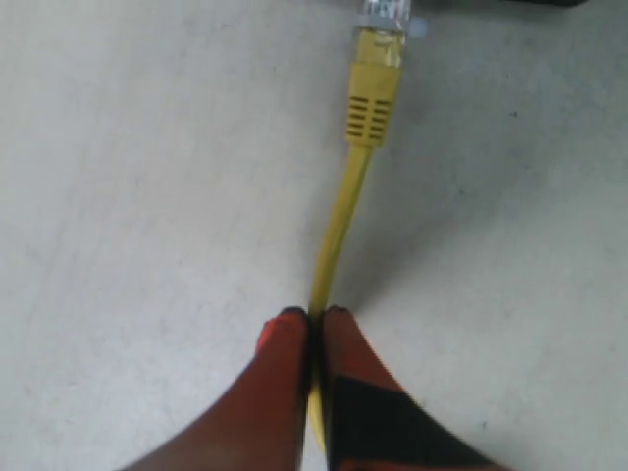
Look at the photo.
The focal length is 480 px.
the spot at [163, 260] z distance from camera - 13.6 centimetres
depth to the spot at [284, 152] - 13.0 centimetres
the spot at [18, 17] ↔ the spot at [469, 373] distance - 15.6 centimetres
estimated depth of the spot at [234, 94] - 12.8 centimetres
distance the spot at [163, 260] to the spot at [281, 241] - 3.4 centimetres
